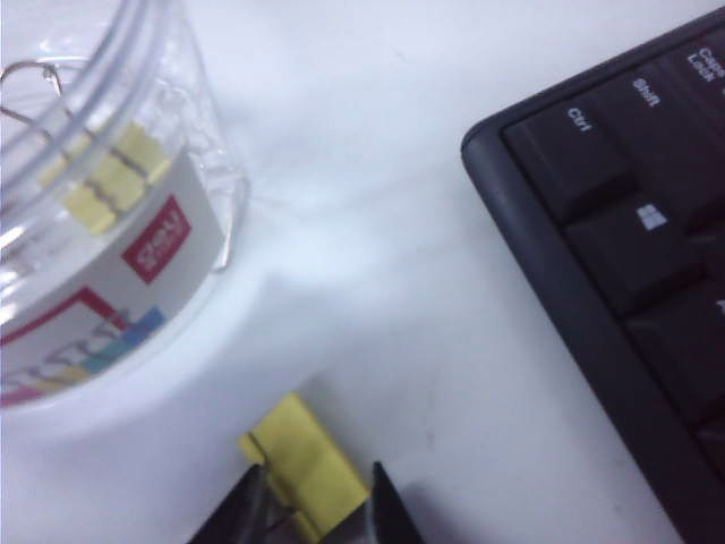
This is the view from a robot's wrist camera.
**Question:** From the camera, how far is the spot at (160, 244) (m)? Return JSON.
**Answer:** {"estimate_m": 0.090}

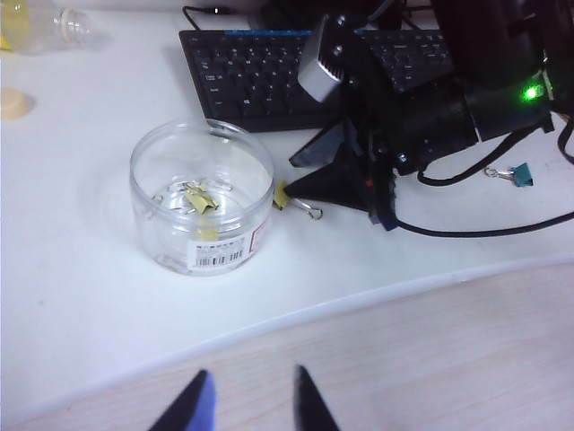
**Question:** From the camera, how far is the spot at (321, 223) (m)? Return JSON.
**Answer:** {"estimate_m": 0.355}

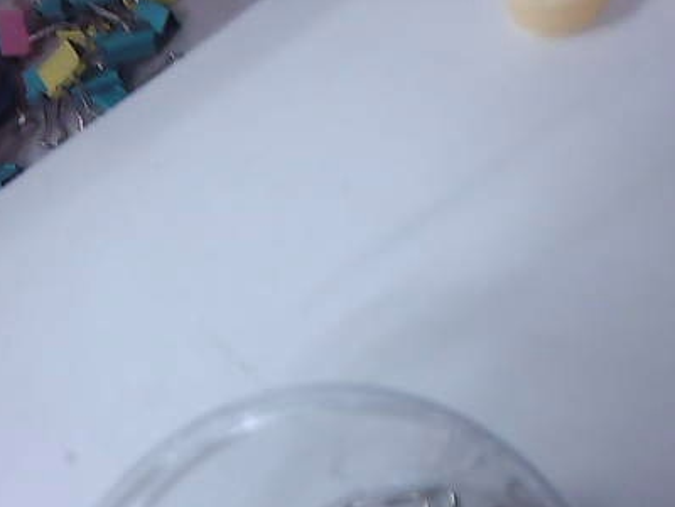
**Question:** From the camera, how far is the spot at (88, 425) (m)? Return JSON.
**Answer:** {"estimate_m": 0.228}

